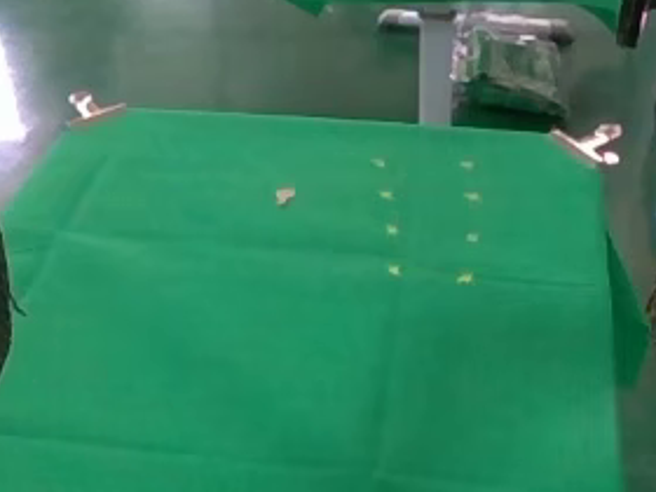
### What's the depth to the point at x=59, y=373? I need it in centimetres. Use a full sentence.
The point at x=59, y=373 is at a depth of 77.5 cm.

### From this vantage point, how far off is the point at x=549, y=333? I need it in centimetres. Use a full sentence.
Seen from the camera, the point at x=549, y=333 lies at a depth of 83.1 cm.

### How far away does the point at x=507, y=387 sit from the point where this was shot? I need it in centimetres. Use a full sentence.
The distance from the camera to the point at x=507, y=387 is 77.9 cm.

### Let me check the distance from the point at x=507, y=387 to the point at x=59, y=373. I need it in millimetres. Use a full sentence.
The 3D distance between the point at x=507, y=387 and the point at x=59, y=373 comes to 339 mm.

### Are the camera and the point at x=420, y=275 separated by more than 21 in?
yep

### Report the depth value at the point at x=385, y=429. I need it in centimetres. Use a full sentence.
In this image, the depth of the point at x=385, y=429 is roughly 74.6 cm.

